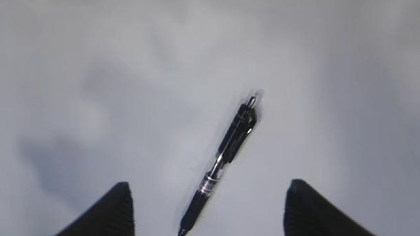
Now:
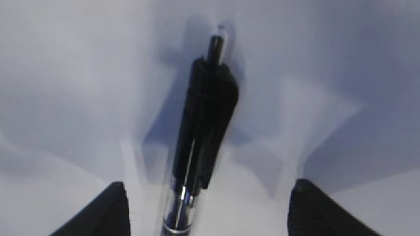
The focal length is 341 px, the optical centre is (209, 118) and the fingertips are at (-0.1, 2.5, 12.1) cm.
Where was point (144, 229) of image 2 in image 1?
[194, 177]
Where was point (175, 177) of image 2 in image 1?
[219, 148]
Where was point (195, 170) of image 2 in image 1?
[228, 149]
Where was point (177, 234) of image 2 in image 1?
[210, 180]
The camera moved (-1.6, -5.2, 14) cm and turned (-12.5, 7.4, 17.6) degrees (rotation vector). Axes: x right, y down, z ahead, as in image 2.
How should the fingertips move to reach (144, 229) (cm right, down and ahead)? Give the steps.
In image 1: (194, 177)
Lens distortion: small
Corrected for the turn = (194, 177) rotated by (12.5, -7.4, -17.6) degrees = (158, 112)
Disparity in y = 112 − 229 = -117 px
Pixels from centre = 112 − 118 = -6 px
Depth = (focal length × move down − pixels from centre × move ahead) ÷ disparity = (341 × (-5.2) − (-6) × 14) ÷ (-117) = (-1773.2 − (-84)) ÷ (-117) = -1689.2 ÷ (-117) = 14.4 cm
Right of the camera = (x − centre x) × depth ÷ focal length = (144 − 209) × 14.4 ÷ 341 = -2.7 cm
Down from the camera = (y − centre y) × depth ÷ focal length = (229 − 118) × 14.4 ÷ 341 = 4.7 cm
From the fingertips = (right, down, depth) − fingertips = (-2.7, 4.7, 14.4) − (-0.1, 2.5, 12.1) = (-2.6, 2.2, 2.3) cm
Between the fingers? no
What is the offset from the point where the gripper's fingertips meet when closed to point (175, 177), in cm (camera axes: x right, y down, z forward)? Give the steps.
In image 1: (219, 148)
Lens distortion: small
Corrected for the turn = (219, 148) rotated by (12.5, -7.4, -17.6) degrees = (173, 77)
Disparity in y = 77 − 177 = -100 px
Pixels from centre = 77 − 118 = -41 px
Depth = (focal length × move down − pixels from centre × move ahead) ÷ disparity = (341 × (-5.2) − (-41) × 14) ÷ (-100) = (-1773.2 − (-574)) ÷ (-100) = -1199.2 ÷ (-100) = 12.0 cm
Right of the camera = (x − centre x) × depth ÷ focal length = (175 − 209) × 12.0 ÷ 341 = -1.2 cm
Down from the camera = (y − centre y) × depth ÷ focal length = (177 − 118) × 12.0 ÷ 341 = 2.1 cm
From the fingertips = (right, down, depth) − fingertips = (-1.2, 2.1, 12.0) − (-0.1, 2.5, 12.1) = (-1.1, -0.4, -0.1) cm
Between the fingers? yes
